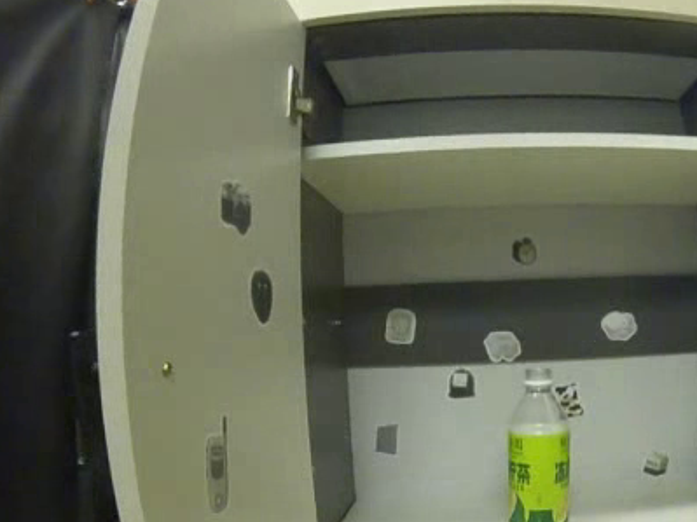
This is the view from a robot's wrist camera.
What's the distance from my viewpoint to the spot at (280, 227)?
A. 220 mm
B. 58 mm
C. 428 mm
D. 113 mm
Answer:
C
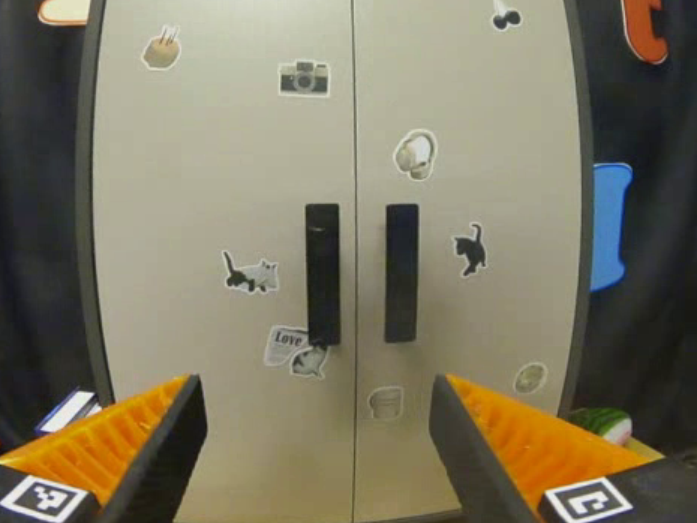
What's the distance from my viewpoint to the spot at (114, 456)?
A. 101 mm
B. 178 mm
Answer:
A
